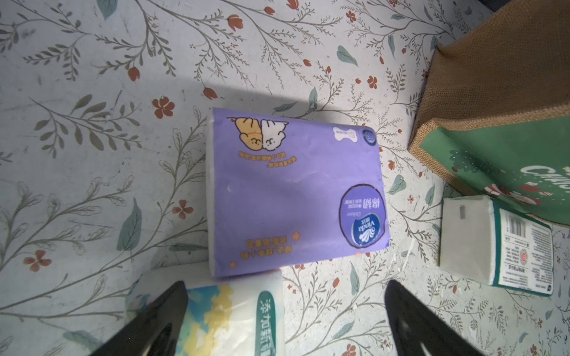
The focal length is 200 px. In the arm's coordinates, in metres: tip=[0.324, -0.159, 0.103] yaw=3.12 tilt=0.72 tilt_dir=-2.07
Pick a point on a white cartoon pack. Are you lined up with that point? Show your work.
White cartoon pack: pixel (228, 317)
Spot straight below the gripper: (265, 272)
Gap right in the picture: about -0.023 m
Gap up in the picture: about -0.018 m
Picture right, in the arm's axes = (cos(yaw), sin(yaw)) = (cos(3.12), sin(3.12)) = (-1.000, 0.022)
Picture up, in the arm's axes = (-sin(yaw), cos(yaw)) = (-0.022, -1.000)
Move = gap right * picture right + gap up * picture up = -0.023 * (-1.000, 0.022) + (-0.018) * (-0.022, -1.000) = (0.023, 0.017) m
New position = tip + move = (0.324, -0.159) + (0.023, 0.017) = (0.347, -0.142) m
Length of the move = sqrt(0.023^2 + 0.017^2) = 0.029 m
Lined up (within 0.02 m)? 0.029 >= 0.02, so no
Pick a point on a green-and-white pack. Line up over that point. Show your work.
Green-and-white pack: pixel (493, 243)
Spot straight below the gripper: (265, 272)
Gap right in the picture: about 0.255 m
Gap up in the picture: about 0.002 m
Picture right, in the arm's axes = (cos(yaw), sin(yaw)) = (cos(3.12), sin(3.12)) = (-1.000, 0.022)
Picture up, in the arm's axes = (-sin(yaw), cos(yaw)) = (-0.022, -1.000)
Move = gap right * picture right + gap up * picture up = 0.255 * (-1.000, 0.022) + 0.002 * (-0.022, -1.000) = (-0.255, 0.004) m
New position = tip + move = (0.324, -0.159) + (-0.255, 0.004) = (0.069, -0.155) m
Length of the move = sqrt((-0.255)^2 + 0.004^2) = 0.255 m
Lined up before the move (within 0.02 m)? 0.255 >= 0.02, so no
